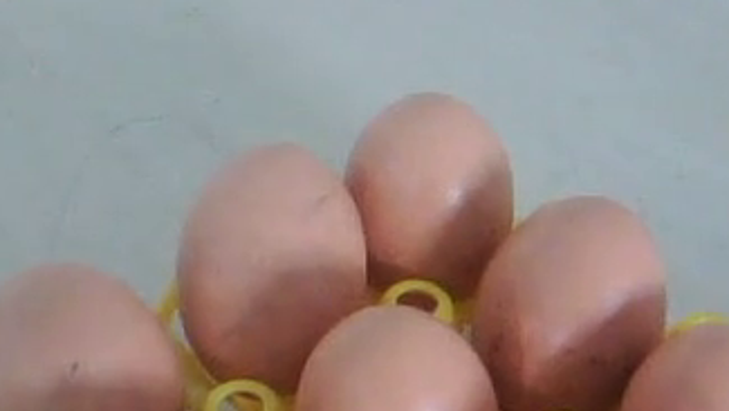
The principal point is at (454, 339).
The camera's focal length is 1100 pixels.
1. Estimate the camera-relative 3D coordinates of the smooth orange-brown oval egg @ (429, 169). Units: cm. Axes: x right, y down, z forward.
(-0.5, -3.7, 24.6)
